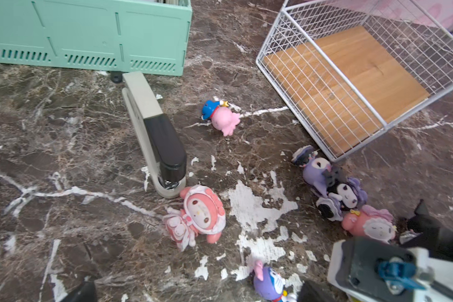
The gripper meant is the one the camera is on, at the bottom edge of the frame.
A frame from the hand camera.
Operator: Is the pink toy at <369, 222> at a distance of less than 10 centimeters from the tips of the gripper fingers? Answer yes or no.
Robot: No.
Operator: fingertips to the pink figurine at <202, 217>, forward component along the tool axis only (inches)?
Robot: 4.0 inches from the fingertips.
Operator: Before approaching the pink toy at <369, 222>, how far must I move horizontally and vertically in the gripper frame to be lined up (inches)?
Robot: To line the gripper up with the pink toy at <369, 222> in its own frame, it should move 7.8 inches right and 2.7 inches down.
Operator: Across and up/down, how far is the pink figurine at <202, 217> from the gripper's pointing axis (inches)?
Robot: Move the gripper 0.2 inches right and 1.6 inches down.
